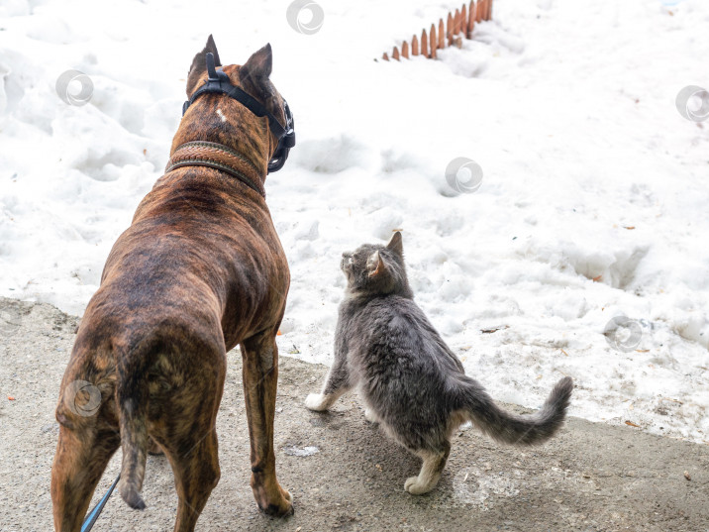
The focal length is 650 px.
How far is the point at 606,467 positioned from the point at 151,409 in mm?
2732

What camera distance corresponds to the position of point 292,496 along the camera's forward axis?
340 centimetres

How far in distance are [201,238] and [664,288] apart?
14.3ft

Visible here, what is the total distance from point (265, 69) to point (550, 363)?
2830 millimetres

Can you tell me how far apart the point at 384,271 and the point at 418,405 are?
856mm

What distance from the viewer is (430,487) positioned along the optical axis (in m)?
3.43

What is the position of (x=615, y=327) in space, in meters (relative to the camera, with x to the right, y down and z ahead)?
(2.03, 0.48, 4.99)

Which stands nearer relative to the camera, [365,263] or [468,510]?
[468,510]

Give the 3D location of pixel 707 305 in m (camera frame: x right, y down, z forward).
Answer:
(2.87, 0.32, 5.21)

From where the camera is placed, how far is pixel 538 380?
14.5 ft

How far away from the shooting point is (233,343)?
273 cm

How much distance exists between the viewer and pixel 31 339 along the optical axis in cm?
461

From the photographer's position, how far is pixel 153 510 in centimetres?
326

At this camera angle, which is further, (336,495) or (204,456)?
(336,495)

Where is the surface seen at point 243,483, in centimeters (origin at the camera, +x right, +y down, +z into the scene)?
(-60, 117, 348)

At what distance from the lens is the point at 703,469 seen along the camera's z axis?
3.63 m

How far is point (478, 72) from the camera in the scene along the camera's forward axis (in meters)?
8.99

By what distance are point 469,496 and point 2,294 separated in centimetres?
380

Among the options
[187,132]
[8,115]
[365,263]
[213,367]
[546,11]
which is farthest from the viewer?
[546,11]

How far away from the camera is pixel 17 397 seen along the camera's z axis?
4065mm

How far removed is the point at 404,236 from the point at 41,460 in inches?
134

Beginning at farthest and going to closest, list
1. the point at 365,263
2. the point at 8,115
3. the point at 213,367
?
the point at 8,115 → the point at 365,263 → the point at 213,367
